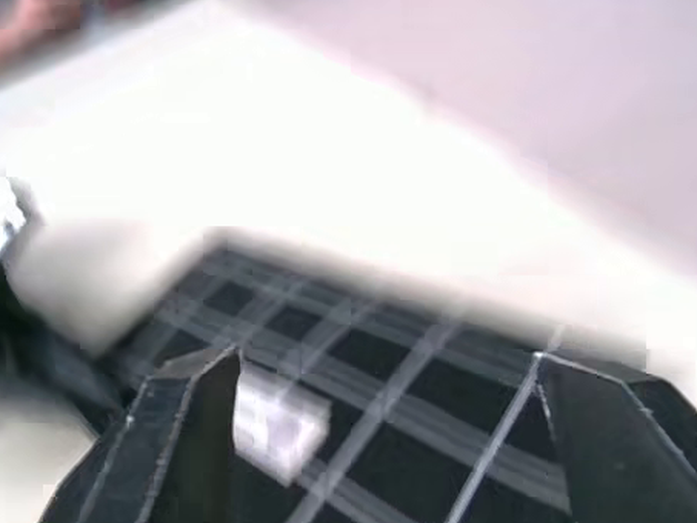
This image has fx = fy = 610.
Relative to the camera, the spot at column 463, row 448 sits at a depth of 7.9 inches.
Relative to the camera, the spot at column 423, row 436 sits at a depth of 8.2 inches.
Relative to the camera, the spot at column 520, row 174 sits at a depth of 12.5 inches.
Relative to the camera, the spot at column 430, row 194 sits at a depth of 12.7 inches.
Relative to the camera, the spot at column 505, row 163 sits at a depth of 13.0 inches.
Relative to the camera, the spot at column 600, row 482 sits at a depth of 3.2 inches.
